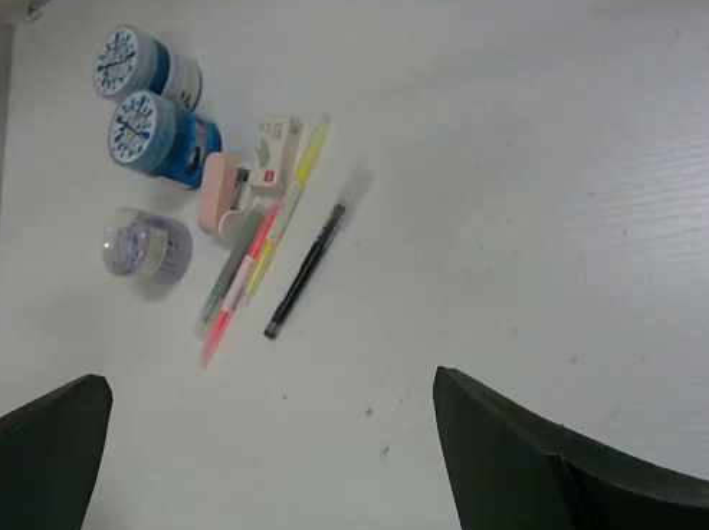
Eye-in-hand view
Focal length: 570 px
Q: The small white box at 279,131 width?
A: 3.3 cm.
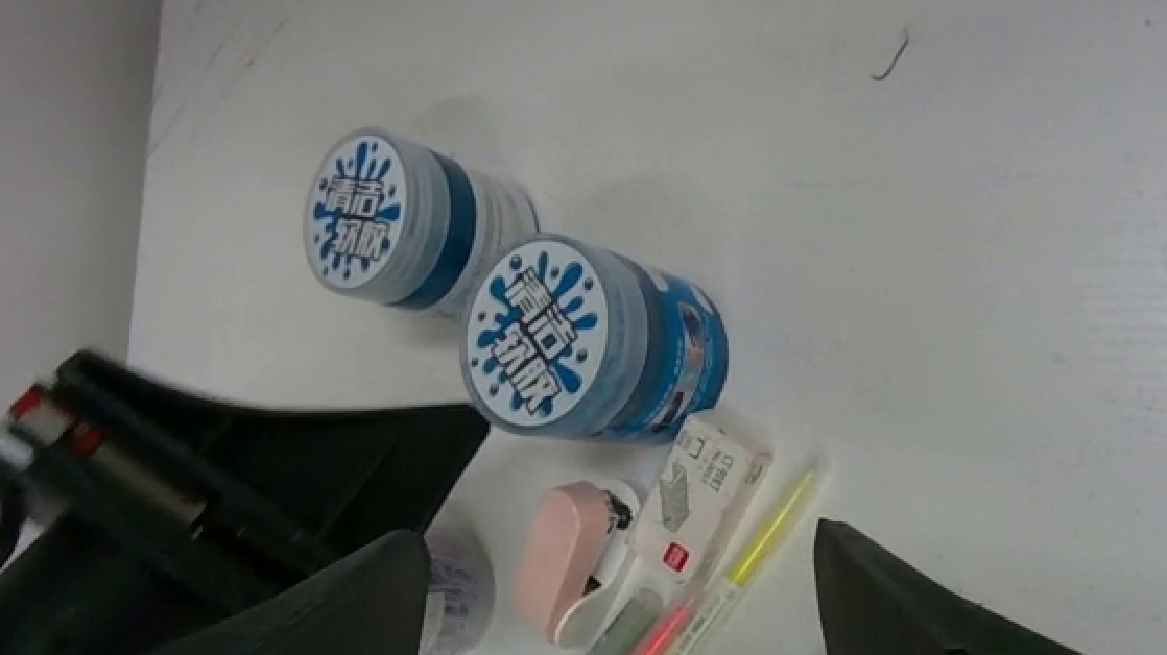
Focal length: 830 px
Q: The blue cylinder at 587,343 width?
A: 5.8 cm.
